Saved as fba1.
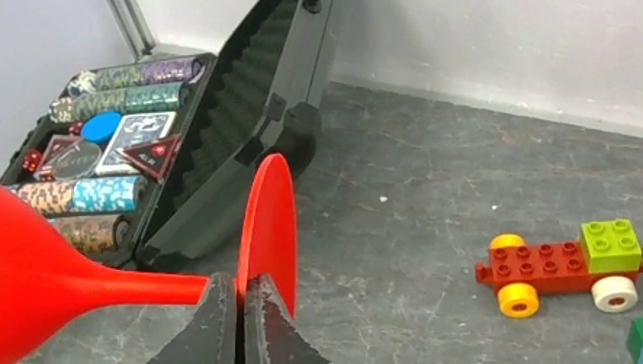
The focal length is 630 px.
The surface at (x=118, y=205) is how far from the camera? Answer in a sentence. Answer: The surface at (x=118, y=205) sits about 57.9 centimeters away.
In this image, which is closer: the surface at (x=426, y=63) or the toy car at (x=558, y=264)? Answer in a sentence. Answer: The toy car at (x=558, y=264) is closer to the camera.
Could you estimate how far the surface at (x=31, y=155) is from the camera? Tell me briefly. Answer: Looks like 68.1 centimeters.
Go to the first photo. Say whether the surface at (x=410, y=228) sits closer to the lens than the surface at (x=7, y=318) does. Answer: no
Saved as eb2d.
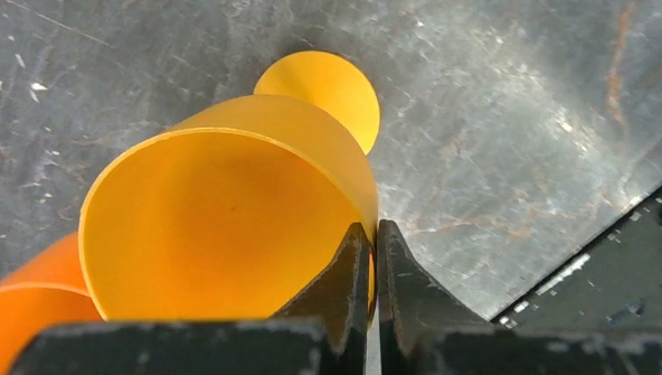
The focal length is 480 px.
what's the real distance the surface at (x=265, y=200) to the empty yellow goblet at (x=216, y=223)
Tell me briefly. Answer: Just about 1.9 centimeters.
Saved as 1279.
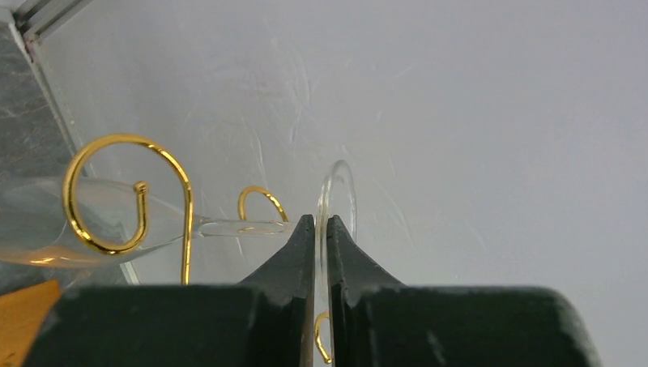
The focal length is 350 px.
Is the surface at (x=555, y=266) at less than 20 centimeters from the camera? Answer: no
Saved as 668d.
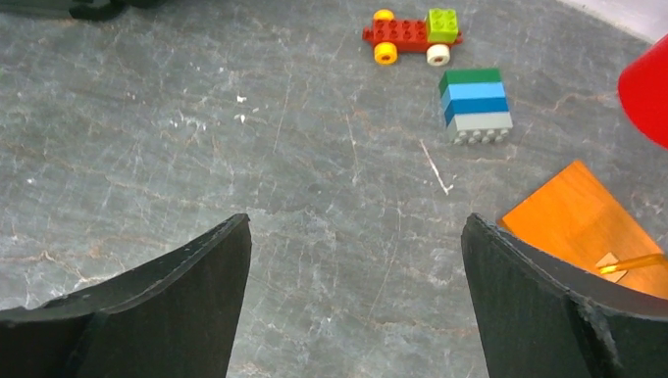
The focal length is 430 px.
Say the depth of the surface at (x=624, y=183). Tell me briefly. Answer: Around 46.3 centimeters.
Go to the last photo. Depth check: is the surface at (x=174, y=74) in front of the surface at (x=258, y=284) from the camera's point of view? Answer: no
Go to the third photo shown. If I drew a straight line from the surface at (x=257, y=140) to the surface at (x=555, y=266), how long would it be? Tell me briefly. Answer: About 32.9 centimeters apart.
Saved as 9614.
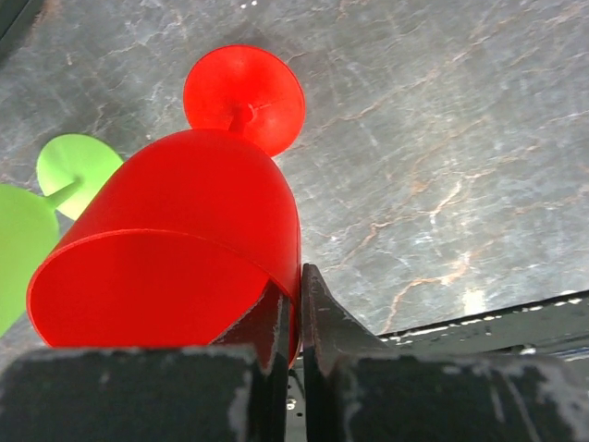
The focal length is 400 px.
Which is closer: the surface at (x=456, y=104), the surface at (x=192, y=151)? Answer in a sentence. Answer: I'd say the surface at (x=192, y=151).
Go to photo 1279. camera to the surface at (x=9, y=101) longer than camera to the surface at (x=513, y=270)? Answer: yes
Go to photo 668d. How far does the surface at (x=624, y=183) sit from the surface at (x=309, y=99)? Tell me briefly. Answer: Close to 37.5 centimeters.
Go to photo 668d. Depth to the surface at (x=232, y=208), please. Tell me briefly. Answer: 44.5 centimeters, roughly.
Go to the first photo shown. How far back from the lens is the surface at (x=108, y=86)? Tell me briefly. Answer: Maybe 74.7 centimeters.
